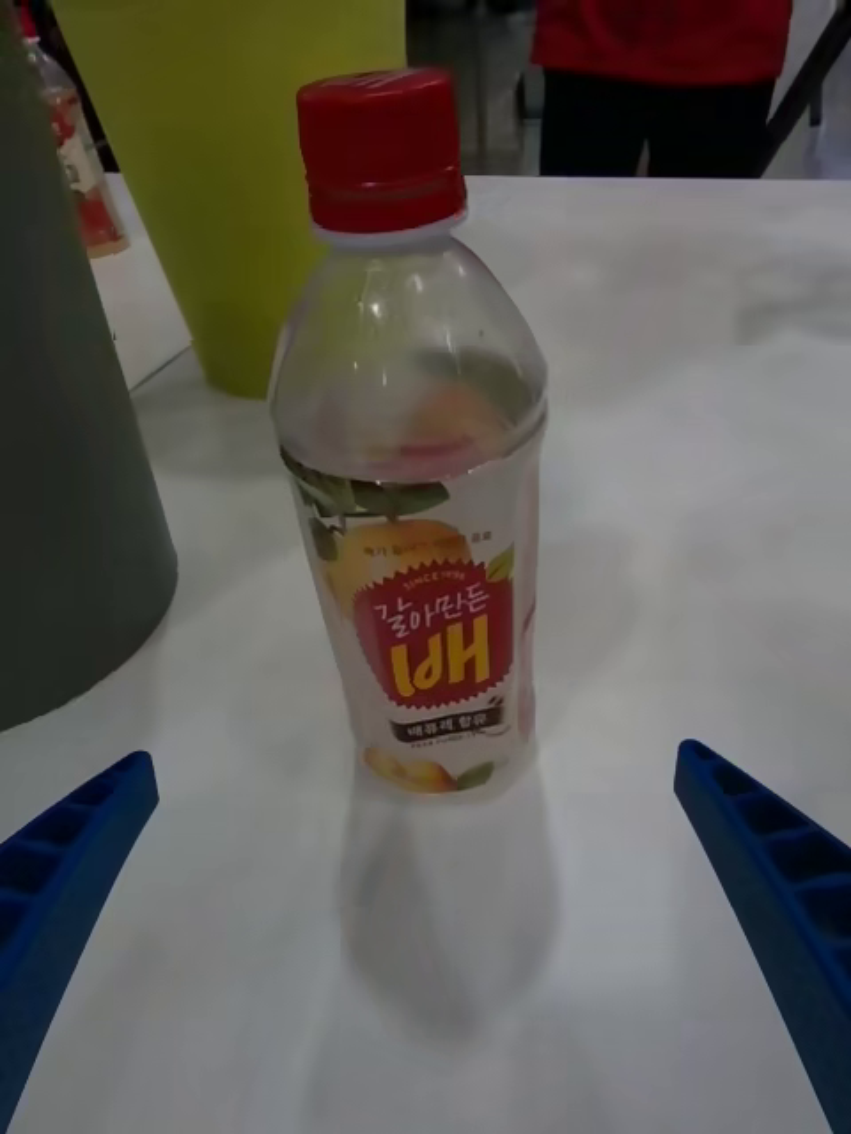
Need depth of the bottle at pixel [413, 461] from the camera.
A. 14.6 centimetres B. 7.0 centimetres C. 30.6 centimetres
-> A.
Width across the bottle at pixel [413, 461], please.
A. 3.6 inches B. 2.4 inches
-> B.
